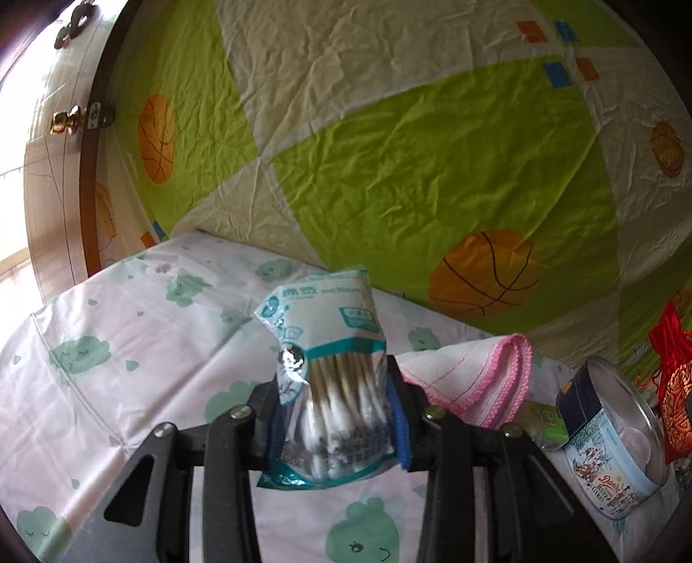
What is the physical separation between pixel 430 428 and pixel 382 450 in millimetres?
19

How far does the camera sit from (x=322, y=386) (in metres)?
0.089

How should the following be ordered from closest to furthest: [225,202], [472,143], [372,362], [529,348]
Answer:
1. [372,362]
2. [529,348]
3. [472,143]
4. [225,202]

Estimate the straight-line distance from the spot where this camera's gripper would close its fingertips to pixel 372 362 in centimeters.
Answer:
3.4

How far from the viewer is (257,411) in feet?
0.263

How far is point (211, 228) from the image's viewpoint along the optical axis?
381mm

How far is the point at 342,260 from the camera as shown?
1.128ft

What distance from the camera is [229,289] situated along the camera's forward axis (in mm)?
282

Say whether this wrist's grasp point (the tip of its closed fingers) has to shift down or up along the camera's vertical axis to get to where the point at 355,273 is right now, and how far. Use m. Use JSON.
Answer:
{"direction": "up", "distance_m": 0.047}

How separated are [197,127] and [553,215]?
0.490 meters

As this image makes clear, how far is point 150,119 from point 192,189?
182 millimetres

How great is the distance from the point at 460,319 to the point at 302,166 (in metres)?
0.296

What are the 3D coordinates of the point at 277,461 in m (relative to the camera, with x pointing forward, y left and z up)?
(0.075, 0.021, -0.056)

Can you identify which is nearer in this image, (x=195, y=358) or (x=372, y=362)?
(x=372, y=362)

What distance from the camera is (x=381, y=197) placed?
280 millimetres

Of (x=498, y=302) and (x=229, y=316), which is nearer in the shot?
(x=229, y=316)

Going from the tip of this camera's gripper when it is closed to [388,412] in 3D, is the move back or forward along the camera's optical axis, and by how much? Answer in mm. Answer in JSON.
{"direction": "back", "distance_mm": 43}

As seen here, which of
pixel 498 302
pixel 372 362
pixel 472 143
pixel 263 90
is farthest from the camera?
pixel 498 302

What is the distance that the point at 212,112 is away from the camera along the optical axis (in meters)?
0.270

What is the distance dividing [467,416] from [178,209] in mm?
487

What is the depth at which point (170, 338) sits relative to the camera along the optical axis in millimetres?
194

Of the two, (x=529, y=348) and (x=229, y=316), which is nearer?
(x=529, y=348)

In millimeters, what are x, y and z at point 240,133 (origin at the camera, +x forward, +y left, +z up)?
(278, 126, 210)

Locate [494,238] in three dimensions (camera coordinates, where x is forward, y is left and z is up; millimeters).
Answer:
(265, -183, 68)

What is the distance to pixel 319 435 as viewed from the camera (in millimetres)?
78

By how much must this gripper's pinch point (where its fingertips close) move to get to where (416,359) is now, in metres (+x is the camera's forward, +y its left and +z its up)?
(0.078, -0.065, -0.018)

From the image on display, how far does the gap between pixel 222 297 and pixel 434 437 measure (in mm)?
253
